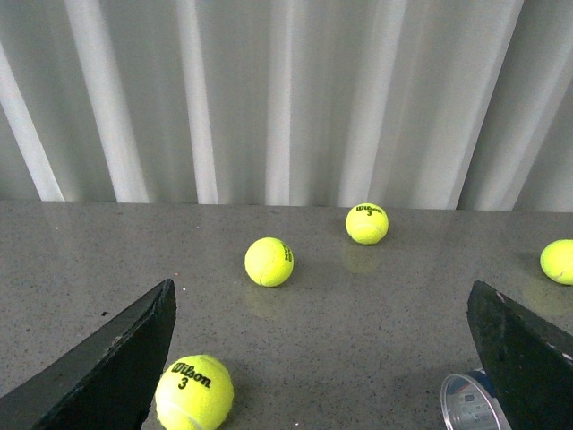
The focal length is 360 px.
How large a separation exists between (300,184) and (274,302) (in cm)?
27.7

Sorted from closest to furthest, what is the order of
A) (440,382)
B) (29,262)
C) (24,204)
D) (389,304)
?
(440,382), (389,304), (29,262), (24,204)

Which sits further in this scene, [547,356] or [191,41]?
[191,41]

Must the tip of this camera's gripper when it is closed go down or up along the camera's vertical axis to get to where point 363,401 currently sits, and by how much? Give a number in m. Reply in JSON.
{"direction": "down", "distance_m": 0.164}

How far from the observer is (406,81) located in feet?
1.957

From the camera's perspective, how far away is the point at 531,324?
0.260 ft

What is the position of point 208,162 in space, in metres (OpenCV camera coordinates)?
(-0.141, -0.104, 0.646)

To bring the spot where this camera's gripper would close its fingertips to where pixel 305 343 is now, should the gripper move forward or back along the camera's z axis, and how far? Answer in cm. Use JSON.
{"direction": "forward", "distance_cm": 32.0}

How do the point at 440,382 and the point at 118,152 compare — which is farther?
the point at 118,152

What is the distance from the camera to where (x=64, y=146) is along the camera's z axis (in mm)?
640

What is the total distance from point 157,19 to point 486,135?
599 millimetres

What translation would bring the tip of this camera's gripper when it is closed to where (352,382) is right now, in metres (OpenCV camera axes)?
(0.062, 0.153, 0.279)

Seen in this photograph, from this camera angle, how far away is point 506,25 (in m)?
0.530

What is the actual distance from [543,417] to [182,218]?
62.2cm

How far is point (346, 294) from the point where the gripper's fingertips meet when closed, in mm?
413

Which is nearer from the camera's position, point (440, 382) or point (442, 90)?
point (440, 382)

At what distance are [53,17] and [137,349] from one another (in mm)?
647

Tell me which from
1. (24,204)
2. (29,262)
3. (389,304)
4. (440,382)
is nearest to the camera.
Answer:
(440,382)

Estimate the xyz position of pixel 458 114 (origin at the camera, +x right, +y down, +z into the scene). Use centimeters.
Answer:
(29.9, -18.3, 61.4)

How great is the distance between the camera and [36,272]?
0.502 meters

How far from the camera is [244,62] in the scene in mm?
578

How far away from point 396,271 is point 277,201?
10.65 inches

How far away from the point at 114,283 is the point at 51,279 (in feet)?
0.287

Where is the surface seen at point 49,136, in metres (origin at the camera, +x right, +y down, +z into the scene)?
(-0.409, -0.144, 0.612)

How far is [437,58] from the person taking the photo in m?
0.583

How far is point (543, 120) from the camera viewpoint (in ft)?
2.029

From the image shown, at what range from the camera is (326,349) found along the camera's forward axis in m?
0.416
